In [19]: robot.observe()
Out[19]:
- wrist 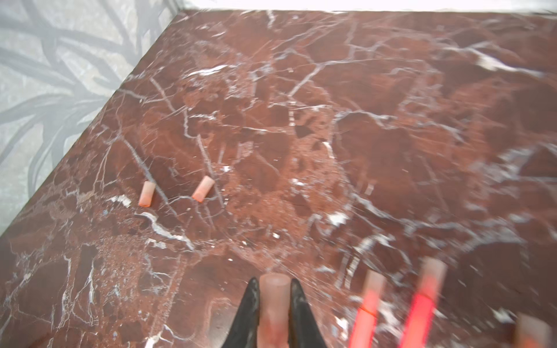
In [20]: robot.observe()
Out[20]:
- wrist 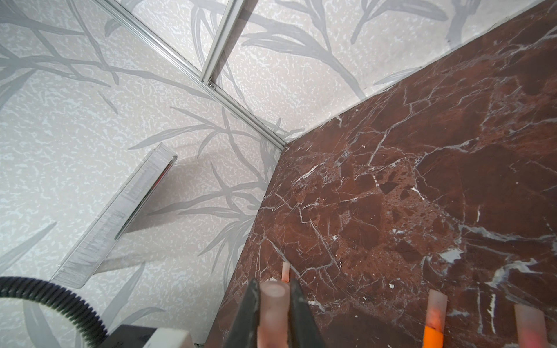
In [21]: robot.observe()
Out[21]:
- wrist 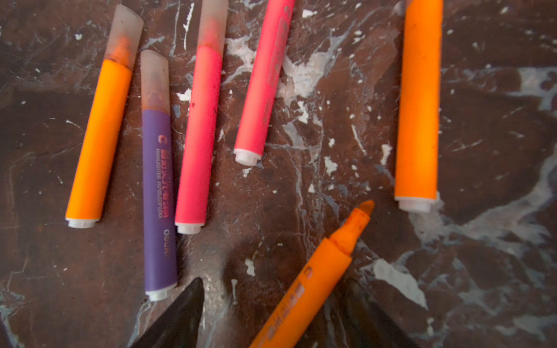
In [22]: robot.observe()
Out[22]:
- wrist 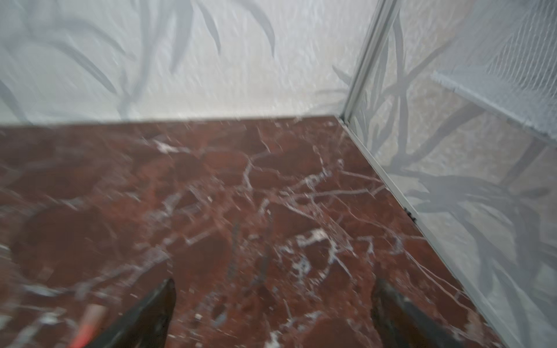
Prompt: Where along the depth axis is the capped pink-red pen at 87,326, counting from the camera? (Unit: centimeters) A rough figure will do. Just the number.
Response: 20

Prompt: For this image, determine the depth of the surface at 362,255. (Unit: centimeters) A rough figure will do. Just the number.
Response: 29

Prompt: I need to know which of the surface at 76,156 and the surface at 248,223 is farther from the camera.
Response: surface at 76,156

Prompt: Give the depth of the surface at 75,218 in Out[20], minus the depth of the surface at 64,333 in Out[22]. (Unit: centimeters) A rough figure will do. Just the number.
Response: 31

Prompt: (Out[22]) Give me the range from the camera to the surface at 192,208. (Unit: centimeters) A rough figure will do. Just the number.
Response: 32

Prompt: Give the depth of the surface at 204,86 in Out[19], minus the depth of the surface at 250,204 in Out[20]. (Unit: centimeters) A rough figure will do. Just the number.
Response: -38

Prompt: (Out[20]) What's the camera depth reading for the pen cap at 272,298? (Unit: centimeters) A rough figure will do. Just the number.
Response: 8

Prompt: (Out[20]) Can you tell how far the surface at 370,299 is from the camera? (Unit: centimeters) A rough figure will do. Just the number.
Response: 27

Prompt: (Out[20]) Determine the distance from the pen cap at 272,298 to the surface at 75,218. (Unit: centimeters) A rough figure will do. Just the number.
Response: 67

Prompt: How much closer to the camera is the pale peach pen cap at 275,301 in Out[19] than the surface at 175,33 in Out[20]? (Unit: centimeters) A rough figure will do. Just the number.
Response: 54

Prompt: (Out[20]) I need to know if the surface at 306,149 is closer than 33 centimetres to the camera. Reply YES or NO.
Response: NO

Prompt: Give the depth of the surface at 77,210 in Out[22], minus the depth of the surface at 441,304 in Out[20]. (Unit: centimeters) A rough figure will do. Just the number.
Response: 9

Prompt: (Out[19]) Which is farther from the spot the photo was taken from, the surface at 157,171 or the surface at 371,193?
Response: surface at 157,171

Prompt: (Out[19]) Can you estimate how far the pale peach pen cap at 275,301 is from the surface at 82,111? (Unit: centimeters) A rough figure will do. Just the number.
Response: 62

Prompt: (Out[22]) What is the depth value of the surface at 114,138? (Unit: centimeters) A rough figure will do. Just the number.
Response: 41

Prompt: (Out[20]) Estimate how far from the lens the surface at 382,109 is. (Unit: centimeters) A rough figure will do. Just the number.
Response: 45

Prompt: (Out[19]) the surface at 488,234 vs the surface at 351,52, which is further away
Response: surface at 351,52

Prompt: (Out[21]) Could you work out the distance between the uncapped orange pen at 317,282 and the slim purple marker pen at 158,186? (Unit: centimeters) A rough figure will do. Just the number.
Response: 9

